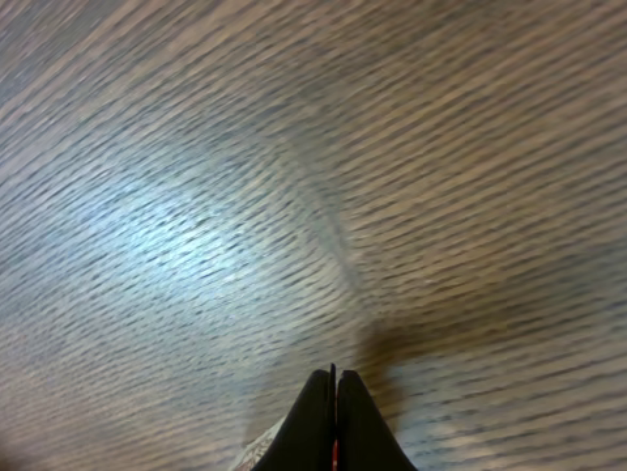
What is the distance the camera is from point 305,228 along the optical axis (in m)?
0.099

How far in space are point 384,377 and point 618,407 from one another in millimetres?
50

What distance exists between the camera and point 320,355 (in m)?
0.106

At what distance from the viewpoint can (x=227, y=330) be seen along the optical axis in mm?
114

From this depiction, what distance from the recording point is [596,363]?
0.085 meters

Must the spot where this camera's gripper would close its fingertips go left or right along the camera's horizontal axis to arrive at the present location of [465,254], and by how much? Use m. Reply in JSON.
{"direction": "right", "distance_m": 0.028}

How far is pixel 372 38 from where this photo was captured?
0.084 meters

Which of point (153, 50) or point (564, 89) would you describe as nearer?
point (564, 89)

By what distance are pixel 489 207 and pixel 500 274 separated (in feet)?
0.048

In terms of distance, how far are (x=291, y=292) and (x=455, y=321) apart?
0.039 m

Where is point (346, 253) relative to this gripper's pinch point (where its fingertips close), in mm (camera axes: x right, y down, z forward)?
(3, -31, 2)

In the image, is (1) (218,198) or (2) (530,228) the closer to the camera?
(2) (530,228)

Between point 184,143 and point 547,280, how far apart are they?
87 mm

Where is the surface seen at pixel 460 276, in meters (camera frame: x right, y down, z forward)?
(0.032, 0.009, 0.090)

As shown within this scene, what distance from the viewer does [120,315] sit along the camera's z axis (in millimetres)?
125

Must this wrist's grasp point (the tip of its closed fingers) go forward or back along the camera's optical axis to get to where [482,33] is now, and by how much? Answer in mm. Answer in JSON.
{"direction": "back", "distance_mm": 18}

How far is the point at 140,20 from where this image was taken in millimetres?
99

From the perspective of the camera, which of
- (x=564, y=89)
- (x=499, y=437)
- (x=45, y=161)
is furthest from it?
(x=45, y=161)

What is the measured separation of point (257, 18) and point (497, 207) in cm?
6.4

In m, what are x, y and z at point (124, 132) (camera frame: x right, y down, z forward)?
(-0.047, -0.026, 0.108)

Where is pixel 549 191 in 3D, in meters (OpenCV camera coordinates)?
(0.046, -0.009, 0.080)

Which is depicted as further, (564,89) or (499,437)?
(499,437)

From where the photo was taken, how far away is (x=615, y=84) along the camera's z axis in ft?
0.237

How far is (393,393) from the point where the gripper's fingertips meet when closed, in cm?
1.7

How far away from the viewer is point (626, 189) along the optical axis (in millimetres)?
76

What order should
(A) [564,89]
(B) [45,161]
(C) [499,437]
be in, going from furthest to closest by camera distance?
(B) [45,161] → (C) [499,437] → (A) [564,89]
